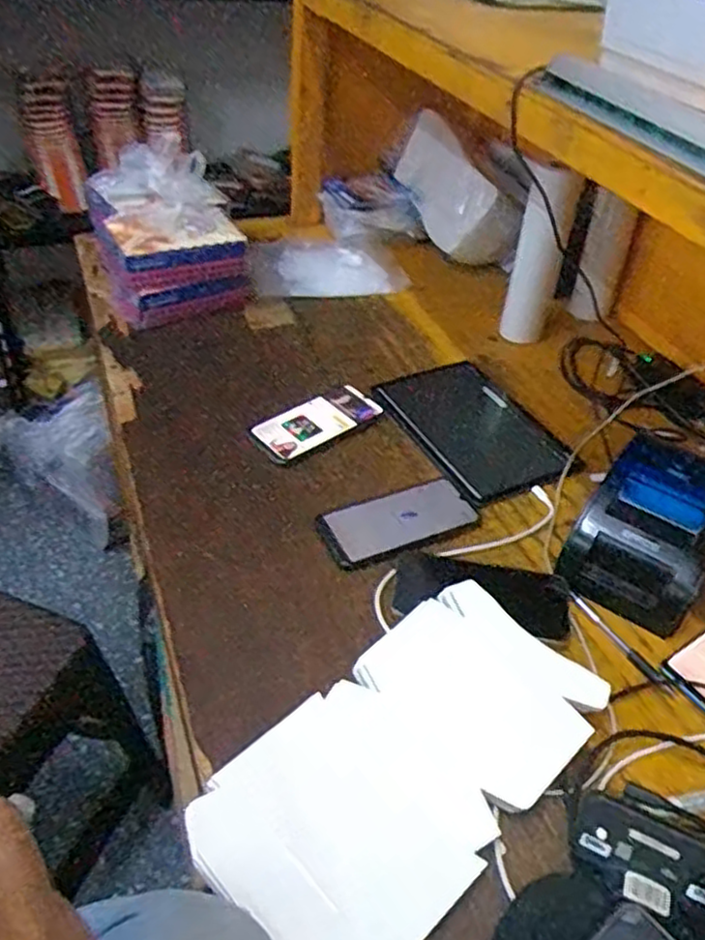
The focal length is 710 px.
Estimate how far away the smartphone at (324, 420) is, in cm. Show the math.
Edge pixels: (263, 449), (370, 397)
Physical size across the view ~ 14.8 cm
Size in the image = sqrt((370 - 263)**2 + (449 - 397)**2) = 119 px
Depth = focal length * physical size / size in the image = 710 * 14.8 / 119 = 88.3 cm
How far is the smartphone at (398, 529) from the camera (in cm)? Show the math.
Edge pixels: (326, 546), (466, 499)
Physical size across the view ~ 15.9 cm
Size in the image = sqrt((466 - 326)**2 + (546 - 499)**2) = 148 px
Depth = focal length * physical size / size in the image = 710 * 15.9 / 148 = 76.3 cm
